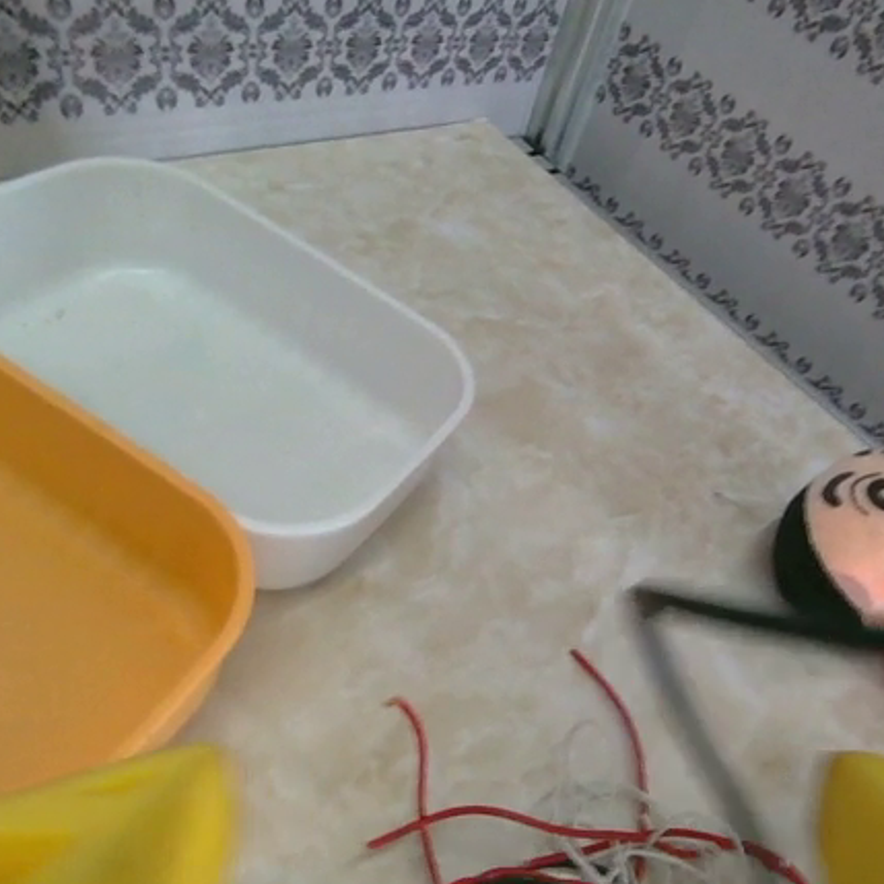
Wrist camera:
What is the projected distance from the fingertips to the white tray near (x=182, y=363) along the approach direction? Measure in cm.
Roughly 34.4 cm ahead of the tips.
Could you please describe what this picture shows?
A white tray and an orange tray sit on a beige marbled surface beside patterned walls, with red and whitish strands, a blurry dark bent object and a rounded item with a drawn face nearby, and yellow gripper tips at the bottom edge.
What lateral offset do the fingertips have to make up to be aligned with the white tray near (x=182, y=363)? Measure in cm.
It comes to 18.1 cm left.
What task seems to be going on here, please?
It looks as though the gripper may be about to pick up or sort the strands, though the exact task isn't clear.
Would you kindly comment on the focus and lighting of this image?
The lighting is fairly even, but the image is a little soft, with the objects nearest the camera blurred.
